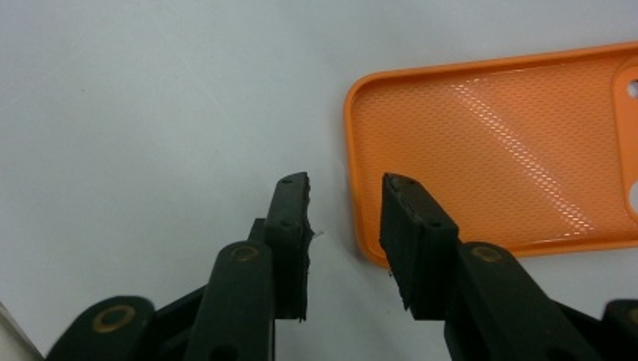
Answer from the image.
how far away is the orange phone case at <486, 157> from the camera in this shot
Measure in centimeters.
13.4 centimeters
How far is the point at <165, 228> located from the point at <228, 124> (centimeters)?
5.0 centimeters
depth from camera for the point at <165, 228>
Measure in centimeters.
13.7 centimeters
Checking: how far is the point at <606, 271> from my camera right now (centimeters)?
13.6 centimeters
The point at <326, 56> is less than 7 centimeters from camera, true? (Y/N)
N
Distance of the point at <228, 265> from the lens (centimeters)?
6.6 centimeters
